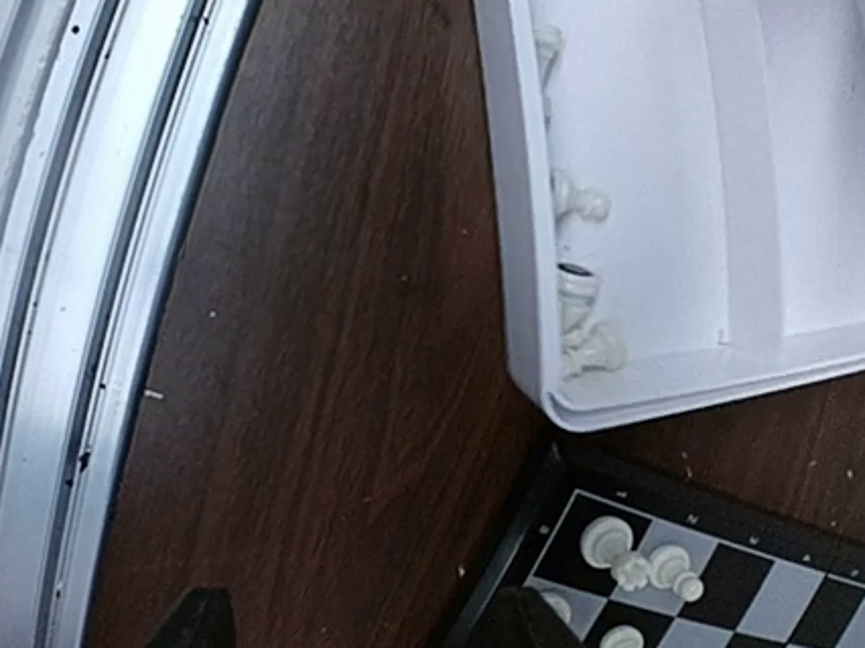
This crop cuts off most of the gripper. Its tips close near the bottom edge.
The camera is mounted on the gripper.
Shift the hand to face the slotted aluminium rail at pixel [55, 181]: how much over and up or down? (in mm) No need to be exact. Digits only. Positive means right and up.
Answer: (-97, 26)
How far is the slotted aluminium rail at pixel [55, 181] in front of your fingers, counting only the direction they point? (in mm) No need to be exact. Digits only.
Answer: 137
